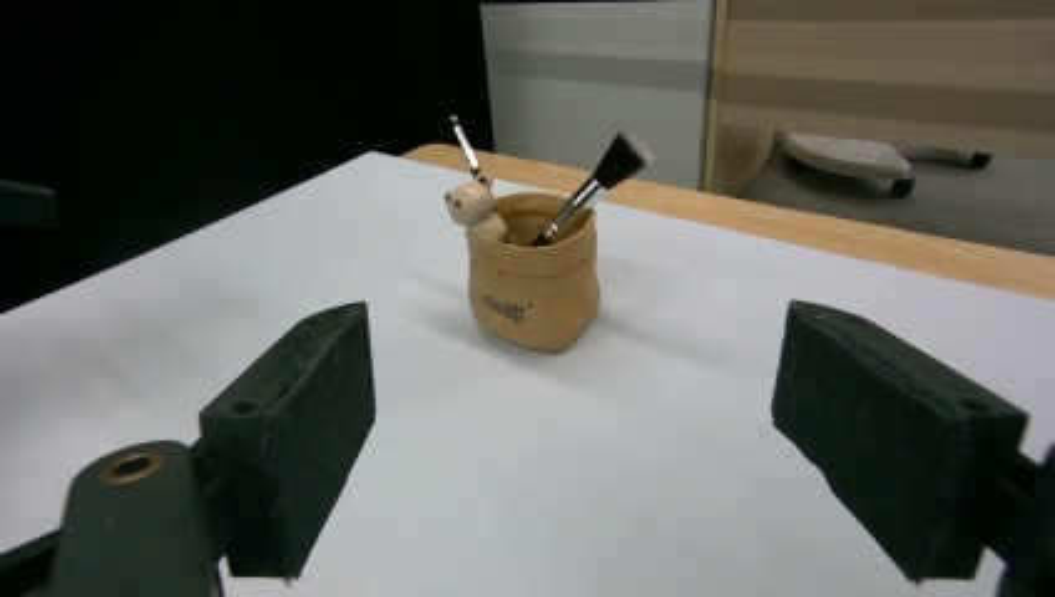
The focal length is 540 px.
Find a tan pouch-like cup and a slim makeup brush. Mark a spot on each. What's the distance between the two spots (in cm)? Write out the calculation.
Tan pouch-like cup: at (533, 282), depth ≈ 30.7 cm
Slim makeup brush: at (628, 155), depth ≈ 29.5 cm
Gap in the image plane ≈ 8.6 cm
Depth gap = 30.7 − 29.5 = 1.2 cm
Total distance = √(gap in the image plane² + depth gap²) = √(8.6² + 1.2²) = 8.7 cm
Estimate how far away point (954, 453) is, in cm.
6.4
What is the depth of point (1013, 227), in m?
1.47
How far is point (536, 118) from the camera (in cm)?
173.8
